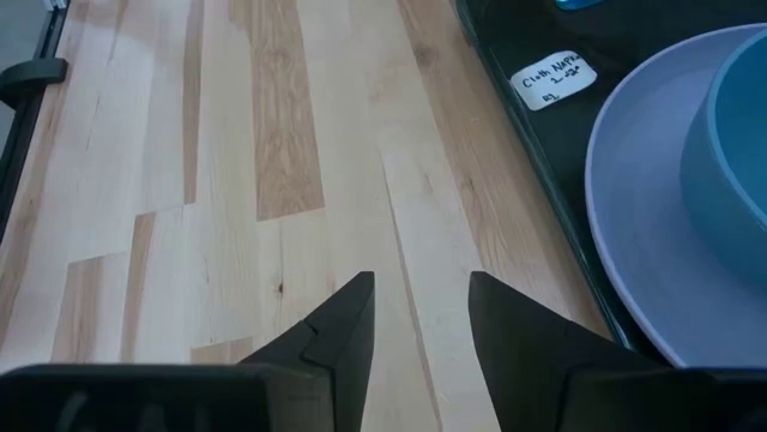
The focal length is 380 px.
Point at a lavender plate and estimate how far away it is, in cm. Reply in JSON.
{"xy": [699, 311], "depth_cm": 18.7}
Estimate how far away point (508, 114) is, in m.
0.263
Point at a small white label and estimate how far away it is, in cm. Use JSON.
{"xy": [560, 76], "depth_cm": 26.9}
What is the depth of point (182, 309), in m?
0.231
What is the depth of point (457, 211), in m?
0.243
